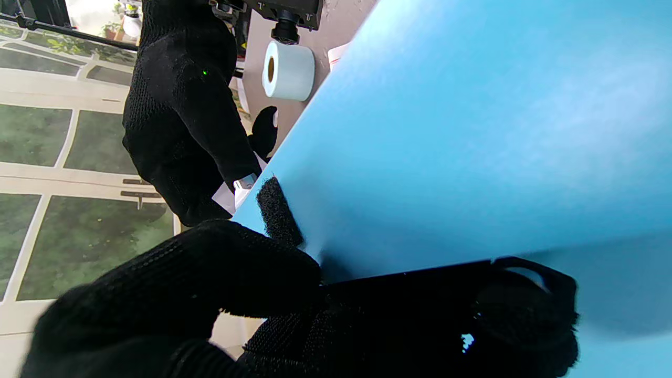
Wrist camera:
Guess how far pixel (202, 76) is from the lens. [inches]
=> 5.7 in
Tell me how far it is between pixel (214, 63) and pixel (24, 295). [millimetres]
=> 470 mm
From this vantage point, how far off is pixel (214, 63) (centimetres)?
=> 15.3 cm
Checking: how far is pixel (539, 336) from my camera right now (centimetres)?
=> 6.1 cm
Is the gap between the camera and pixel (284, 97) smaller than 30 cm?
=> no
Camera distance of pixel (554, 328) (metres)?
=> 0.061 m
